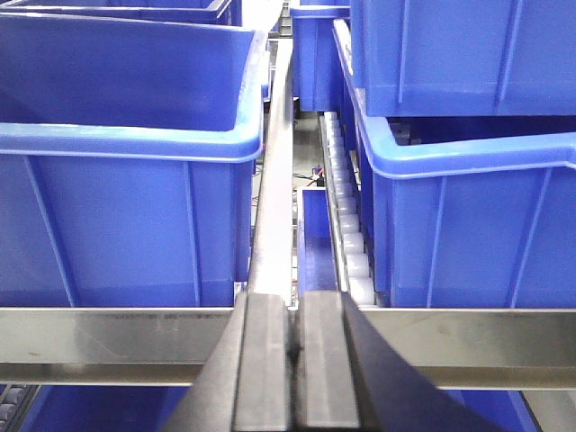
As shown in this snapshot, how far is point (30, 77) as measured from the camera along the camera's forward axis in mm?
579

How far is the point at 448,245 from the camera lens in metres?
0.337

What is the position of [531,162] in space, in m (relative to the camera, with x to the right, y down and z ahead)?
(0.155, -0.024, 0.287)

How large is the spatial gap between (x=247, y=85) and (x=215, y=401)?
0.329 meters

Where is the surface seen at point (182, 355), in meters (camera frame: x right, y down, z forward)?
(-0.092, 0.135, 0.385)

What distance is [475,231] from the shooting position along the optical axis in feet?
1.078

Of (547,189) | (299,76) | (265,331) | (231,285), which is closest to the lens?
(265,331)

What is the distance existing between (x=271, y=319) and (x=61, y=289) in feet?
1.060

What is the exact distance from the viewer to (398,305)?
37.6 cm

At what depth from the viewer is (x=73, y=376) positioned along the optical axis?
41.5cm

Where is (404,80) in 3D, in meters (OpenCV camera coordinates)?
(0.086, -0.088, 0.331)

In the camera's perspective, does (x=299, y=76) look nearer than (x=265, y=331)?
No

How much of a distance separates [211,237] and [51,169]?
0.119 m

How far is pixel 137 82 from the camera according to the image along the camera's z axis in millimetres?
587

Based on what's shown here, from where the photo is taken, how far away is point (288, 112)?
730 millimetres

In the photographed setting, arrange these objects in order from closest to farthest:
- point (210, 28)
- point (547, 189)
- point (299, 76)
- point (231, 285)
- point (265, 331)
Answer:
1. point (265, 331)
2. point (547, 189)
3. point (231, 285)
4. point (210, 28)
5. point (299, 76)

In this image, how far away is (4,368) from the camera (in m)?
0.405

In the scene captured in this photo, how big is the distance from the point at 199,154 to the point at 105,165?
0.218ft

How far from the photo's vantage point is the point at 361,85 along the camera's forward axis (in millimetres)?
356

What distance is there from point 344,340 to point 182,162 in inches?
8.89

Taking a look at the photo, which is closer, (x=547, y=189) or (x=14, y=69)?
(x=547, y=189)

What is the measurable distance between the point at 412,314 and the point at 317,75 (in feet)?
1.643

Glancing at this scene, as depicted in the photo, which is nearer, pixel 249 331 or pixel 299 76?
pixel 249 331
